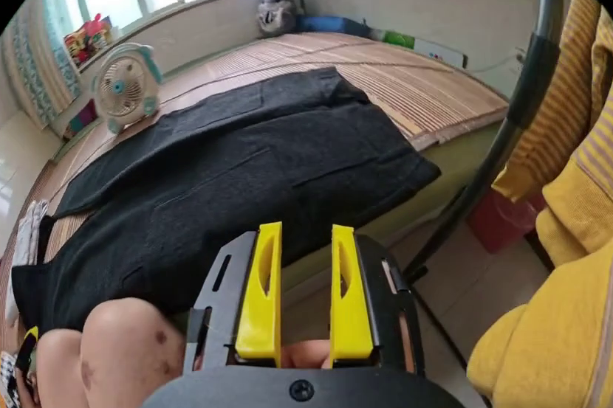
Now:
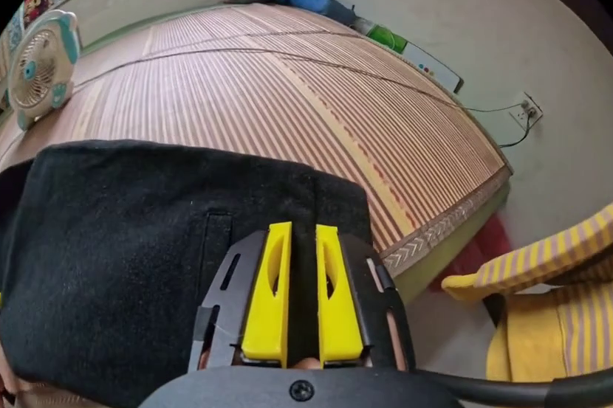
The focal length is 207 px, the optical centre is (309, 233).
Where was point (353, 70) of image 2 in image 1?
[369, 63]
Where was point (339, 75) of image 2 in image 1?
[360, 68]
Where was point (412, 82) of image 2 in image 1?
[420, 63]
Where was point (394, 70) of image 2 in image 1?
[404, 59]
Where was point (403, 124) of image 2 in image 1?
[410, 86]
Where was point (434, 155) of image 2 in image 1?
[437, 100]
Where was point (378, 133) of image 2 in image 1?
[391, 92]
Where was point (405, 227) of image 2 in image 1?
[415, 131]
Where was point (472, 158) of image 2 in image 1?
[474, 101]
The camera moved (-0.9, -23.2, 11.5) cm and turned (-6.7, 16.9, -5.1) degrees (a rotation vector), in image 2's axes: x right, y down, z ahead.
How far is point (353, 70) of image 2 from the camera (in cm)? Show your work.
Same point in image 1: (369, 63)
Lens distortion: too large to triangulate
Depth ≈ 44.9 cm
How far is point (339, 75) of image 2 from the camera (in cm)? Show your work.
Same point in image 1: (360, 68)
Lens distortion: too large to triangulate
Depth ≈ 41.7 cm
